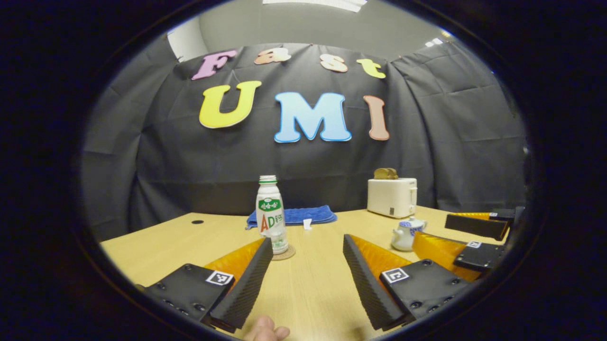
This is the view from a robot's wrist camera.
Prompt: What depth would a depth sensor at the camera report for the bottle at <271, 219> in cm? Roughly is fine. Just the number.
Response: 32

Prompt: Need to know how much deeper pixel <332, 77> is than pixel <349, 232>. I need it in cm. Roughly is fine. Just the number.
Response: 29

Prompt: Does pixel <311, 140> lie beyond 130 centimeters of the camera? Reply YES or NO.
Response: NO

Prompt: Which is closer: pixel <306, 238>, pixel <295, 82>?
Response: pixel <306, 238>

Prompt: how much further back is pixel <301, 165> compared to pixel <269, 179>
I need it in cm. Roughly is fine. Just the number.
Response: 35

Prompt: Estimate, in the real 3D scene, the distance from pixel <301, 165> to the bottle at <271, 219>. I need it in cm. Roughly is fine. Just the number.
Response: 41

